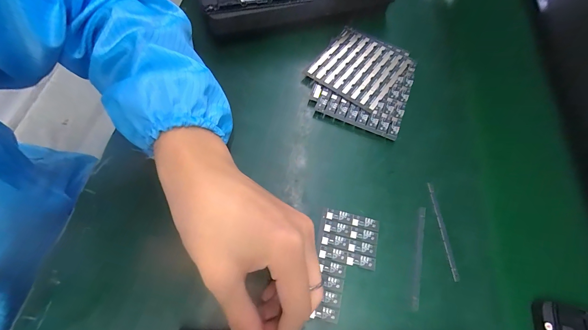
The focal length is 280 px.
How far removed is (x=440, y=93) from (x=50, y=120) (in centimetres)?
129.1

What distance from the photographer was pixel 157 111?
8.35 inches

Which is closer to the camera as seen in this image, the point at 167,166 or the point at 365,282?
the point at 167,166

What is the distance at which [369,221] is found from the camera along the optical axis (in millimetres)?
268

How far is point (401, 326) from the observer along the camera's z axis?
0.23 m

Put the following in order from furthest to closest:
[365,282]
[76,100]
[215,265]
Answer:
[76,100]
[365,282]
[215,265]

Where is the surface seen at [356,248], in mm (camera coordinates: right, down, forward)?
(57, 77, 257)

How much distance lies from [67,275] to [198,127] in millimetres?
166

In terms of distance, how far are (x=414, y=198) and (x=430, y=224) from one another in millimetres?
29

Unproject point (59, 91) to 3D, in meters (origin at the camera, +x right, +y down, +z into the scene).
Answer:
(-0.881, -0.278, 1.048)

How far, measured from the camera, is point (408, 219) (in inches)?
10.78

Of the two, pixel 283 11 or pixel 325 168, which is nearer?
pixel 325 168

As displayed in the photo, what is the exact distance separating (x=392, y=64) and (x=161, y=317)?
35.8 cm

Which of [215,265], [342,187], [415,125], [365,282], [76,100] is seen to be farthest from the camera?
[76,100]

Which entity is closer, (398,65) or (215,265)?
(215,265)

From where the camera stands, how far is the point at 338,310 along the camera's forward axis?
0.23 meters

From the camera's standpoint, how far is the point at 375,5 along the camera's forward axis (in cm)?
36.3

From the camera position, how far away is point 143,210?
0.26 meters

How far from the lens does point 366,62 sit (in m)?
0.34

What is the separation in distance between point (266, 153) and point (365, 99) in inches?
5.11

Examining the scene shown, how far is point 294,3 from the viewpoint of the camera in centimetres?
33.3

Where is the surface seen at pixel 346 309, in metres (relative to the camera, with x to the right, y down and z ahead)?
(0.044, 0.122, 0.235)

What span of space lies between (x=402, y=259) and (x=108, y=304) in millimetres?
254
